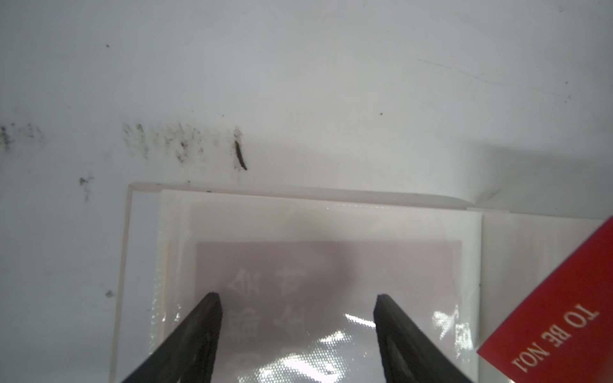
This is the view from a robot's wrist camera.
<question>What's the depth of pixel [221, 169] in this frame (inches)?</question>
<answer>4.2</answer>
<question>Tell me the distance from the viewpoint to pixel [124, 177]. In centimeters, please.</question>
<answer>9.7</answer>
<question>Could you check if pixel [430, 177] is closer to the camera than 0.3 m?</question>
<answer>yes</answer>
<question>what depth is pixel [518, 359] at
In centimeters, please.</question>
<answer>10.1</answer>
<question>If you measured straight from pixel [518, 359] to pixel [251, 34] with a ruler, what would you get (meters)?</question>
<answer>0.197</answer>
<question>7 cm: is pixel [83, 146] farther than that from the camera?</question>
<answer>yes</answer>
